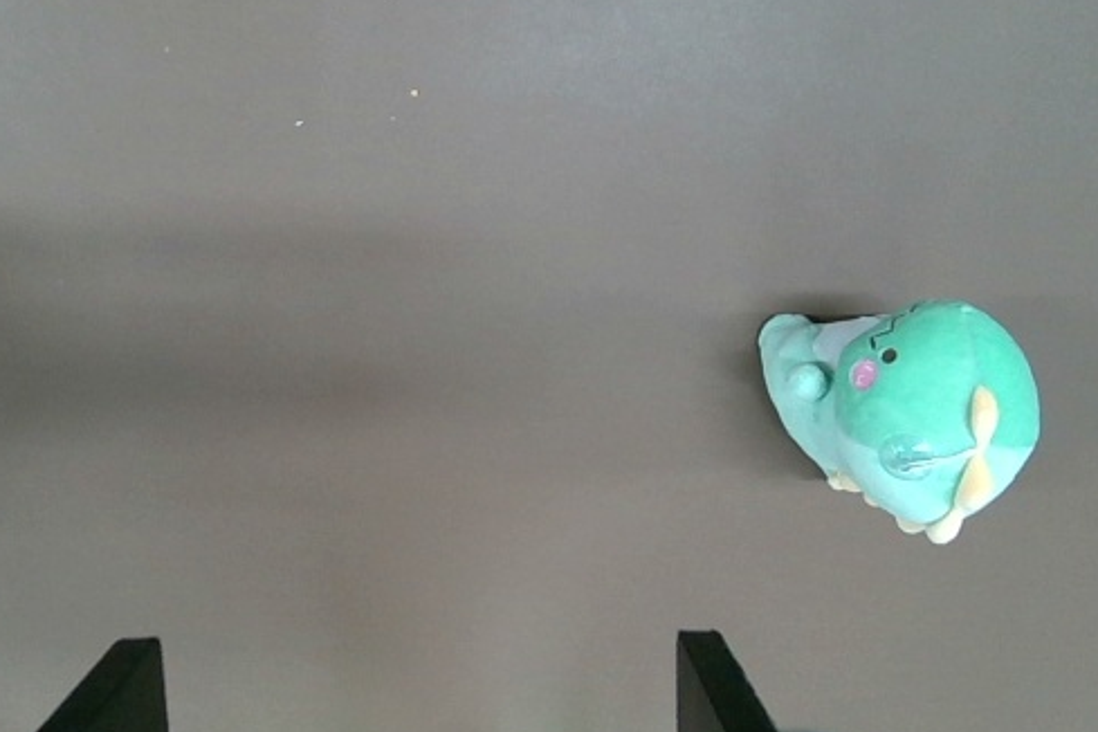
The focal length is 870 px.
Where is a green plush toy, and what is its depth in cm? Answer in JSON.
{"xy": [910, 407], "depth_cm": 45.4}
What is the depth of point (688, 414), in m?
0.63
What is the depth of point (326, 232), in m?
0.60
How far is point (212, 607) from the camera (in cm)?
67.7
